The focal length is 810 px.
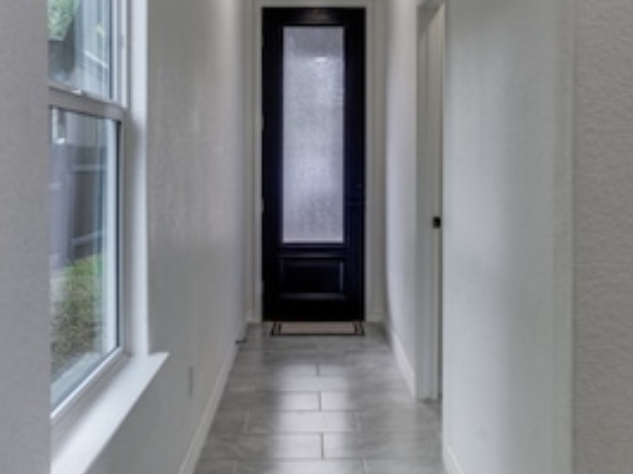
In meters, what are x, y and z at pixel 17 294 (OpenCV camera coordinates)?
(-0.47, 0.09, 1.30)

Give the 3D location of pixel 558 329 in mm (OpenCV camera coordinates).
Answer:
(476, 180, 1598)

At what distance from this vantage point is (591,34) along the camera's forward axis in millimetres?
1458

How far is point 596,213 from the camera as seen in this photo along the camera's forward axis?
1.48 meters

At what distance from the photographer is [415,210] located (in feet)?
14.5

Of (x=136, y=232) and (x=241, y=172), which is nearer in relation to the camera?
(x=136, y=232)

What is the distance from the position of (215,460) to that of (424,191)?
182 cm

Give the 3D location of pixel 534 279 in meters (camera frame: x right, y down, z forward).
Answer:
(0.51, 0.10, 1.90)

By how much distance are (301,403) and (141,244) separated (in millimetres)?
1955

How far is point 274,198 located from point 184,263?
3.01 metres

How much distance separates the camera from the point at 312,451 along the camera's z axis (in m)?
3.37

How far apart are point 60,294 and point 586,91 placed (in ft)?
3.82

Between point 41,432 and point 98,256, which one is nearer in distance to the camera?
point 41,432

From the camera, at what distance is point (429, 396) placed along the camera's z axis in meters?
4.15

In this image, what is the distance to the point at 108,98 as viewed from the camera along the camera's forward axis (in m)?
2.21

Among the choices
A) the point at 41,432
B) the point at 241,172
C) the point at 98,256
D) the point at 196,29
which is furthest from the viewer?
the point at 241,172

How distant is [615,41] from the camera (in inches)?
57.5

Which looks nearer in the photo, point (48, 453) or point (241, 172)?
point (48, 453)

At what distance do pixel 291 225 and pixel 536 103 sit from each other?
428 cm

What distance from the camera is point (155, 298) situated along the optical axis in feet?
8.06

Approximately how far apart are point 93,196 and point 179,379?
1015mm

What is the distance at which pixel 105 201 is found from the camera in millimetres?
2198

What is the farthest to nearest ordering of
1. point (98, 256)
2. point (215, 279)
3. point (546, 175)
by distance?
point (215, 279)
point (98, 256)
point (546, 175)
